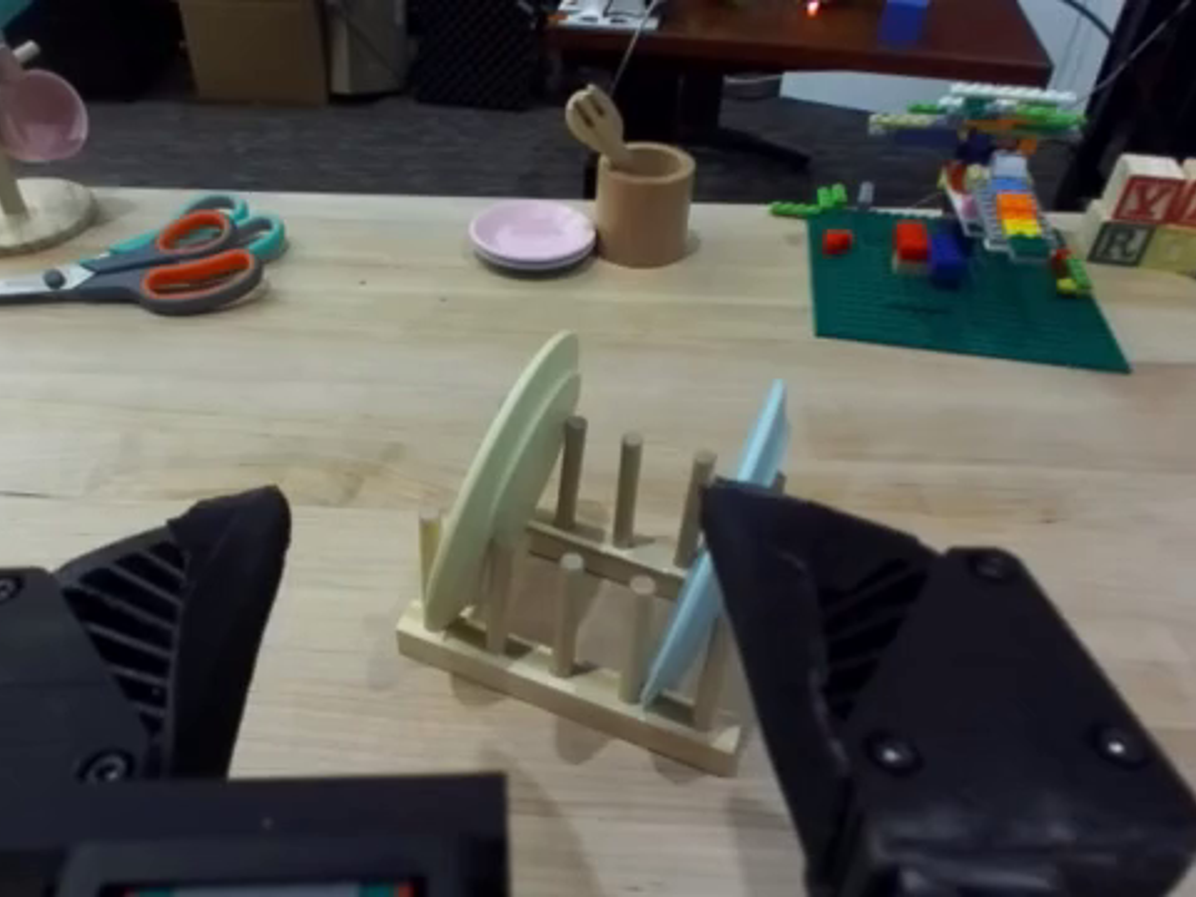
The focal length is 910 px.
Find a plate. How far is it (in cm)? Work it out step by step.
Pixel: (524, 232)
Opposite edges: (469, 231), (594, 231)
Size in pixels = 594 - 469 = 125 px
Actual size ~ 7.8 cm
Distance from the camera = focal length * actual size / size in pixels = 910 * 7.8 / 125 = 56.8 cm
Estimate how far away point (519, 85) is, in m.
3.084
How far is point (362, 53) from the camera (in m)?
3.087
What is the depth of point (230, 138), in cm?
293.6
